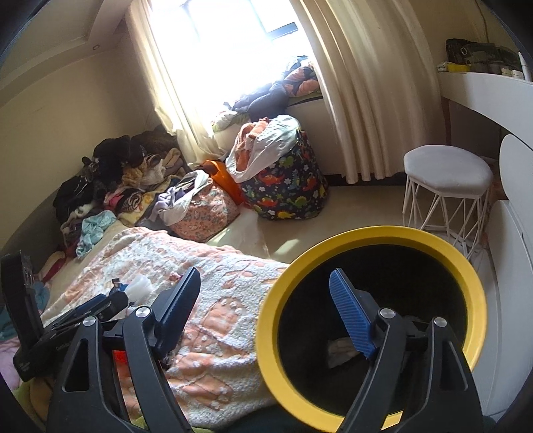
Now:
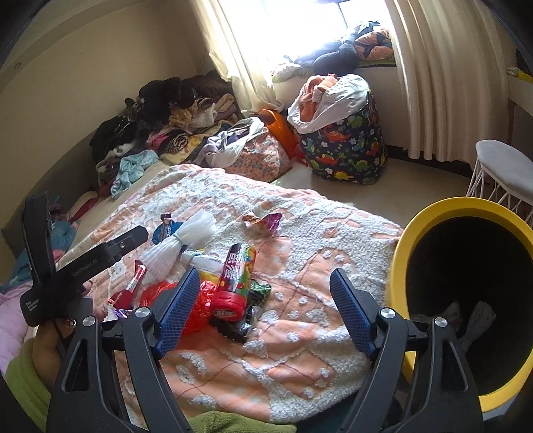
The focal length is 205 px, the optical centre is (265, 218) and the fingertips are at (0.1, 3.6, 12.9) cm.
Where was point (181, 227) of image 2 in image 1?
[126, 289]
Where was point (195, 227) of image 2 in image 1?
[136, 288]
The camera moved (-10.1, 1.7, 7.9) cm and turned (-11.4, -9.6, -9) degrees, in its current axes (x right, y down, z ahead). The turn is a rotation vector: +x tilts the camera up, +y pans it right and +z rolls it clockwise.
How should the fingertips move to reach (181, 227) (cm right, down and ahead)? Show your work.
In image 1: (126, 289)
Lens distortion: too large to triangulate
Estimated depth ≈ 31.1 cm
Right of the camera ≈ -13.5 cm
Down from the camera ≈ 1.5 cm
Offset = (right, down, depth) - fingertips = (-13.5, 1.5, 31.1) - (0.1, 3.6, 12.9) = (-13.6, -2.1, 18.2) cm
Between the fingers? no
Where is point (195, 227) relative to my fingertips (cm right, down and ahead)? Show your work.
In image 1: (136, 288)
Lens distortion: too large to triangulate
Estimated depth ≈ 31.3 cm
Right of the camera ≈ -11.1 cm
Down from the camera ≈ 1.5 cm
Offset = (right, down, depth) - fingertips = (-11.1, 1.5, 31.3) - (0.1, 3.6, 12.9) = (-11.2, -2.1, 18.4) cm
Between the fingers? no
